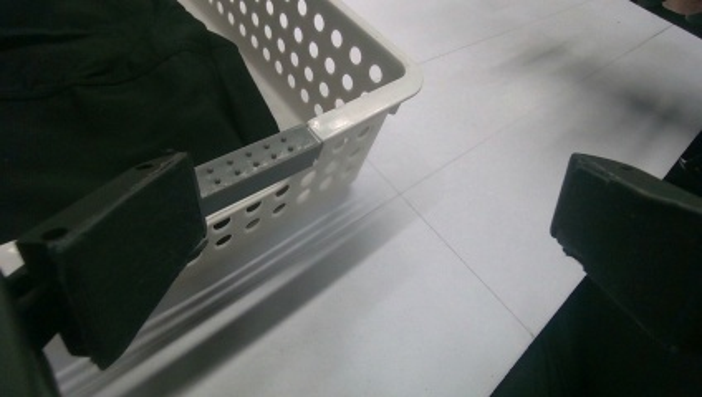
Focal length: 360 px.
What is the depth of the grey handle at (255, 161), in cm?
11.5
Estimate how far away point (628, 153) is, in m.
0.300
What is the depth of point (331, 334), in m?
0.165
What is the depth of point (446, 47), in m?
0.334
